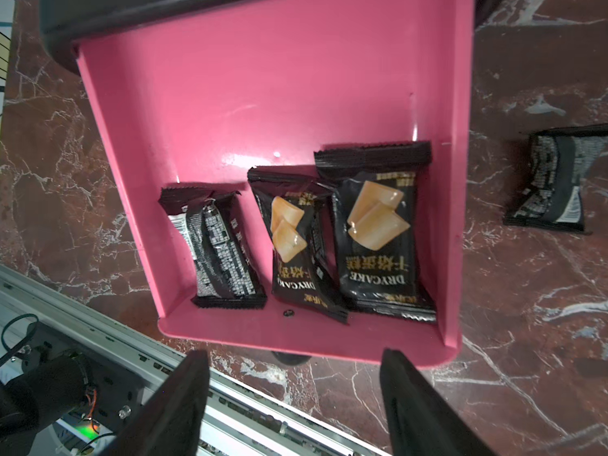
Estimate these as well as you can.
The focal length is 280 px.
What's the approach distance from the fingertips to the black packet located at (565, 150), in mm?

The black packet located at (565, 150): 121 millimeters.

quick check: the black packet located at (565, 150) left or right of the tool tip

For the black packet located at (565, 150), it's right.

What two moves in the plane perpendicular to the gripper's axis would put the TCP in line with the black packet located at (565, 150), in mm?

You'd move 183 millimeters to the right and 37 millimeters up.

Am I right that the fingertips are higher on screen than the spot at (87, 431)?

Yes.

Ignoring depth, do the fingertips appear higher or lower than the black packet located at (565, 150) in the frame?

The fingertips are lower in the frame.

